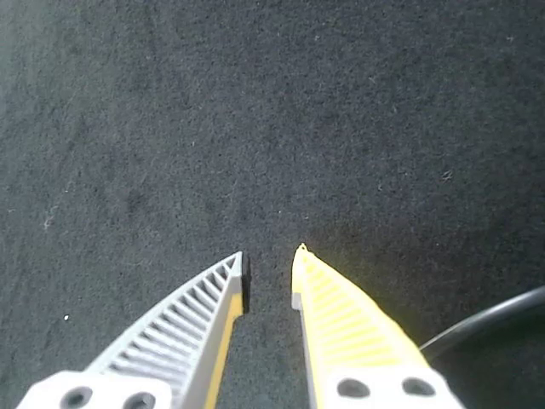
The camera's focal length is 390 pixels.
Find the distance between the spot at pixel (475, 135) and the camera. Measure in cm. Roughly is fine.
14cm.
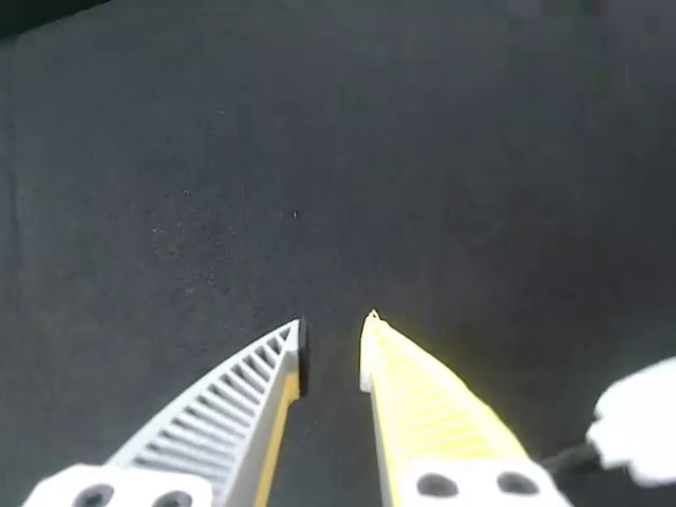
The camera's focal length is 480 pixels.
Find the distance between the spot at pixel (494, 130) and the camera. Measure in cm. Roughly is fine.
25cm.
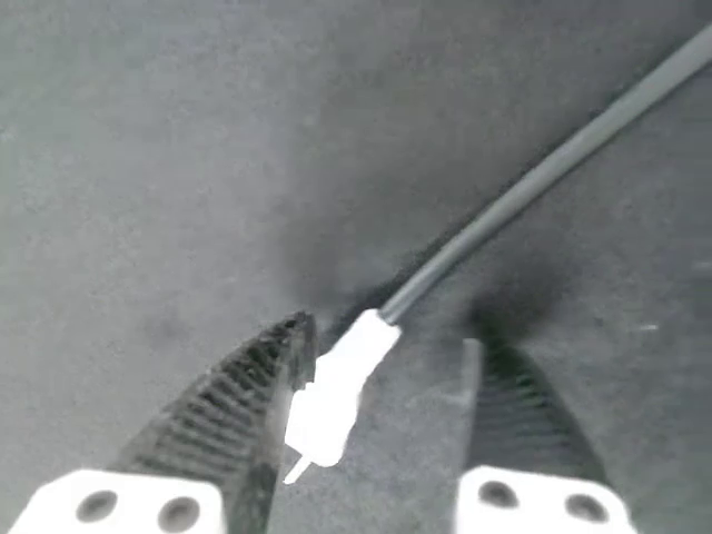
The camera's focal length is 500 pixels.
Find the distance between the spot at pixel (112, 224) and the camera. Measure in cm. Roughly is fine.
13cm.
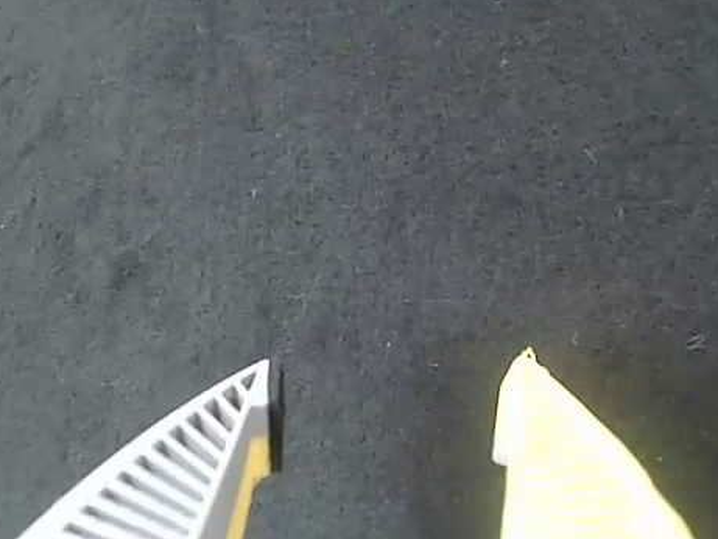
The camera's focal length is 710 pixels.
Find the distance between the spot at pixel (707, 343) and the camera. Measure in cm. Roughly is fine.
16cm.
